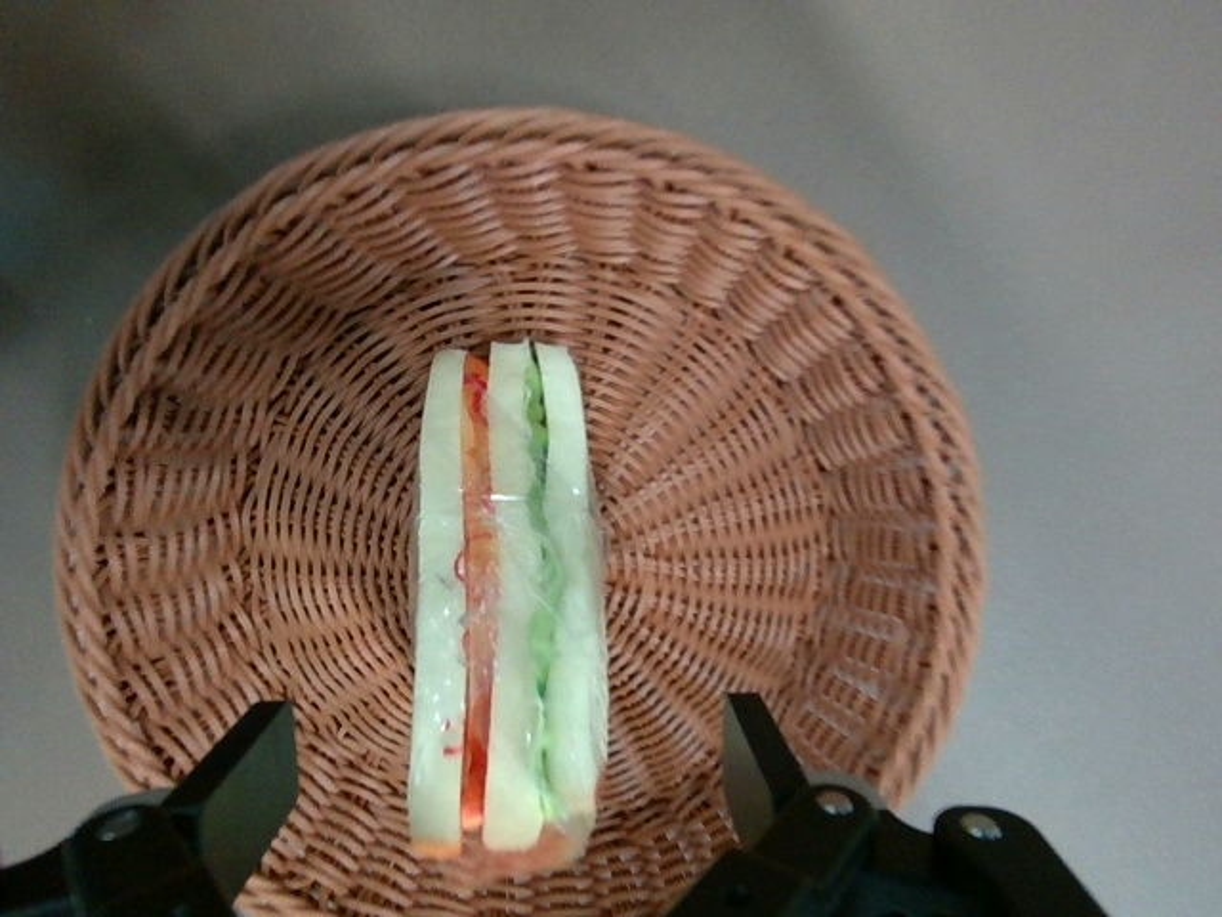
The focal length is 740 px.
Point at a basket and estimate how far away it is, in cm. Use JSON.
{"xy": [783, 459], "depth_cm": 27.5}
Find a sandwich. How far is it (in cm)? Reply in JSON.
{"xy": [510, 631], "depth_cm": 18.7}
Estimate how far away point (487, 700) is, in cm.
18.0
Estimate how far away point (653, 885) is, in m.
0.274
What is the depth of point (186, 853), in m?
0.101
